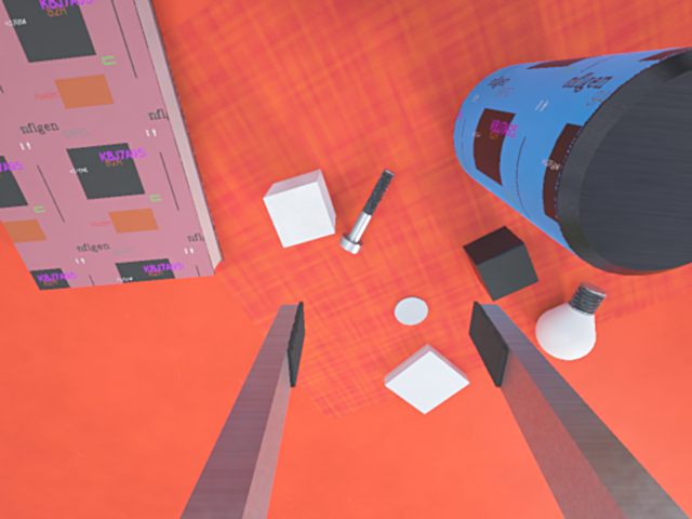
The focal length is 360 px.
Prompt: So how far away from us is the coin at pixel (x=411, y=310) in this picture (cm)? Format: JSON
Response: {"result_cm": 26.4}

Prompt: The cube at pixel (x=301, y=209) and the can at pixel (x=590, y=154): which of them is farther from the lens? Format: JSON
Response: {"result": "cube"}

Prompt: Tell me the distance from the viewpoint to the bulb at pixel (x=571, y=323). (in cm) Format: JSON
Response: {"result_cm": 23.8}

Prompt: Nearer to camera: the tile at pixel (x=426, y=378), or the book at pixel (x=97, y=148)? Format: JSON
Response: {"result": "book"}

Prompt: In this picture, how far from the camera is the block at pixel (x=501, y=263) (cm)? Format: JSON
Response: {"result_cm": 21.5}

